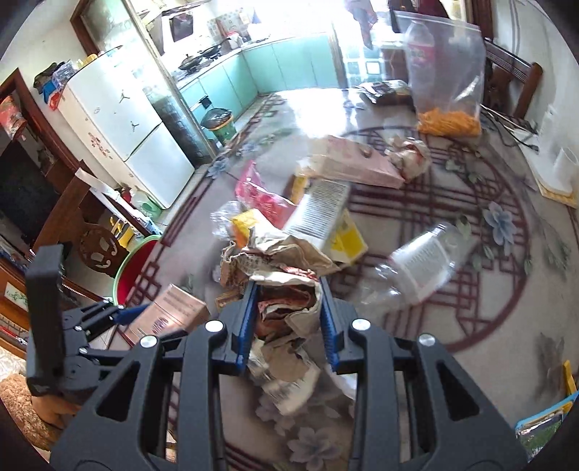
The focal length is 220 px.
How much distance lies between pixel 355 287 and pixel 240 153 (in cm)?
39.3

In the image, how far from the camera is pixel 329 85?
7.300 ft

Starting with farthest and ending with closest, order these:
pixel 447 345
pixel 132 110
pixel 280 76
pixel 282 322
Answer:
pixel 280 76, pixel 132 110, pixel 447 345, pixel 282 322

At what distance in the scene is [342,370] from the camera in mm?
64

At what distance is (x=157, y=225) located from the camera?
1696 mm

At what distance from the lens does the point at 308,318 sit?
97mm

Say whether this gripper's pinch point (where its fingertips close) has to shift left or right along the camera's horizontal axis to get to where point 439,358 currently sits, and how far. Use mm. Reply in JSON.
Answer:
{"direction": "right", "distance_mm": 49}

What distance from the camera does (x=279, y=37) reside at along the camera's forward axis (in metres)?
1.92

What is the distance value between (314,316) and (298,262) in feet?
0.11

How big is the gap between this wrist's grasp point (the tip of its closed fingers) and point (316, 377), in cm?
14.0

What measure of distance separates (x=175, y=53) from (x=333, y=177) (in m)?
2.80

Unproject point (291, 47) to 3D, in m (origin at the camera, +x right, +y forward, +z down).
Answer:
(0.040, 1.924, -2.044)

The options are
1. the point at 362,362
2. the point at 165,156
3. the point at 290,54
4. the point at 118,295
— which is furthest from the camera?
the point at 290,54

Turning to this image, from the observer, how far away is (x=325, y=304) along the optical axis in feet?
0.30

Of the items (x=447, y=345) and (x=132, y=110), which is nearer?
(x=447, y=345)

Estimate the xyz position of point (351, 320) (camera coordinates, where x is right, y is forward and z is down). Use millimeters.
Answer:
(25, 80, 37)

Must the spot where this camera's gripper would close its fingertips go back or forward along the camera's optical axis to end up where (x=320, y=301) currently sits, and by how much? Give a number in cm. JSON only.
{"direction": "back", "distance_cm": 3.0}

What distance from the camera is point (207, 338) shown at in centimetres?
6.8

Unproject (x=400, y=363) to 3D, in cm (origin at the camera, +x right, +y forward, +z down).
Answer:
(4.0, 6.2, 4.9)

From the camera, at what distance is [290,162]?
423 millimetres

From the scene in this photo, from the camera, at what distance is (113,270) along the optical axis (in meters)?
0.65

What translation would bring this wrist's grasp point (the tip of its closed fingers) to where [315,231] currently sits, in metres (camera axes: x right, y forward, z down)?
(0.023, 0.065, -0.033)

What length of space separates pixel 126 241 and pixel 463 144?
7.582ft

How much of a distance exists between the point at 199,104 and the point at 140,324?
223.4cm

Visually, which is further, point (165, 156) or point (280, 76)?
point (280, 76)

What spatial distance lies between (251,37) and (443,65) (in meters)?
2.90

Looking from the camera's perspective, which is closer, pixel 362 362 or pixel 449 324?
pixel 362 362
